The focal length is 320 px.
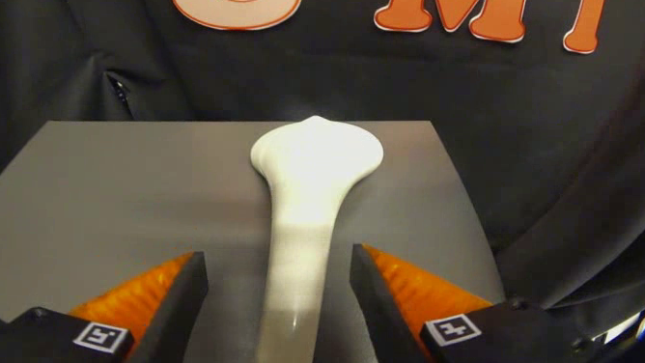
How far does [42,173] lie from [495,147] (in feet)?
3.44

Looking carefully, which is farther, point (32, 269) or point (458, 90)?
point (458, 90)

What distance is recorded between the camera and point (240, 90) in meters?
0.81

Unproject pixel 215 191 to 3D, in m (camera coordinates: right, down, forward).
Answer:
(-0.097, 0.013, 0.279)

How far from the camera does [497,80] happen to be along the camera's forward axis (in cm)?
68.8

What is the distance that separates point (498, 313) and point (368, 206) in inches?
7.92

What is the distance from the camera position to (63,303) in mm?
174

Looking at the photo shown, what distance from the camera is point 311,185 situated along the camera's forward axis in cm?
24.8

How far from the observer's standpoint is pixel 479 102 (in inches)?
29.50

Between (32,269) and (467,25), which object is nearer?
(32,269)

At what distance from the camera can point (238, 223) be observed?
0.26 metres

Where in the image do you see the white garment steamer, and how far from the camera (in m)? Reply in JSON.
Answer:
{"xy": [300, 234], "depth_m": 0.216}

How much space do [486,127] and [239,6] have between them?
75.0 centimetres

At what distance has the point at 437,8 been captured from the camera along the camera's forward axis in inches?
21.91

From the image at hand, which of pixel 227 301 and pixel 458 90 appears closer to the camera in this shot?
pixel 227 301

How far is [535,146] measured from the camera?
84.8 centimetres

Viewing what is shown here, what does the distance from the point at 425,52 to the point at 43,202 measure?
0.78 m

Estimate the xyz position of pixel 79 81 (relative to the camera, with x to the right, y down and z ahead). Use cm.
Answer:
(-63.8, -27.9, 61.3)

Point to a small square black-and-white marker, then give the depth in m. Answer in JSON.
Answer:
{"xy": [103, 337], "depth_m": 0.065}
